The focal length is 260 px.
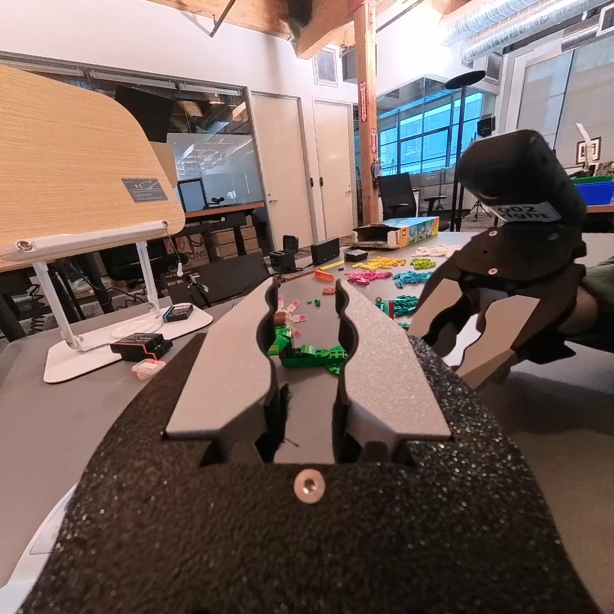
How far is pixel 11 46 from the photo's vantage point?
7.746 ft

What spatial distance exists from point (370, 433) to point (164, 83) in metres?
4.554

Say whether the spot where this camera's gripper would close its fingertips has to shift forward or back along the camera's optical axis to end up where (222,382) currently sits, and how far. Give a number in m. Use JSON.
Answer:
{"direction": "back", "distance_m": 0.077}

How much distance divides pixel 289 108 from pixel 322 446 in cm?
522.2

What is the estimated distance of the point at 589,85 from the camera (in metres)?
4.264

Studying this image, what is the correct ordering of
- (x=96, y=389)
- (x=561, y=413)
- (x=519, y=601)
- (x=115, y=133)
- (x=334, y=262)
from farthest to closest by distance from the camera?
1. (x=334, y=262)
2. (x=115, y=133)
3. (x=96, y=389)
4. (x=561, y=413)
5. (x=519, y=601)

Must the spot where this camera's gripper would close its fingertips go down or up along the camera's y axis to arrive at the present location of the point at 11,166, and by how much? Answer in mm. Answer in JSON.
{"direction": "up", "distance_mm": 152}

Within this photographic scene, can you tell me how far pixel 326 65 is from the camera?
433.4 centimetres

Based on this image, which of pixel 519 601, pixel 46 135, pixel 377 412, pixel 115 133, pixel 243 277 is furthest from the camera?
pixel 243 277

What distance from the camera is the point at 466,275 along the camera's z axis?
0.221 meters

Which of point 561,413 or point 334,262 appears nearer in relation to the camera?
point 561,413

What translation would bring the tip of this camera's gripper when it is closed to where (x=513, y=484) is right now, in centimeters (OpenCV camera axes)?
(4.3, 5.2, -9.9)

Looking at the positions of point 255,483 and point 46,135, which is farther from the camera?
point 46,135

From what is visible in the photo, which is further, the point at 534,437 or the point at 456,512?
the point at 534,437

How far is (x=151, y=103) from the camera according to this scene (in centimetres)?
124.5

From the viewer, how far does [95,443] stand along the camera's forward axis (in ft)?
0.746

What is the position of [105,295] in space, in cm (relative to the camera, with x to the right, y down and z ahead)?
(-116.8, -6.4, 148.9)

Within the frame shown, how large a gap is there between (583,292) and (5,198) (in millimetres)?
579

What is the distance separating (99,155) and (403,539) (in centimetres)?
55.6

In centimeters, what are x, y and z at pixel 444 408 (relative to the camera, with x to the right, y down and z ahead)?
(3.7, 2.7, 6.8)

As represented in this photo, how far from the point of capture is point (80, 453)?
219mm

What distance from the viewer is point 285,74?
156.06 inches

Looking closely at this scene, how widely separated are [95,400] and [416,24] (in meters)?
5.918

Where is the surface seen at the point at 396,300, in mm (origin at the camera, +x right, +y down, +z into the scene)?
(145, -11, 421)

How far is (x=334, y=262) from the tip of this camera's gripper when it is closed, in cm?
61.0

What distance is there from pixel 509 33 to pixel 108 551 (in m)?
6.381

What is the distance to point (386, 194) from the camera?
2758mm
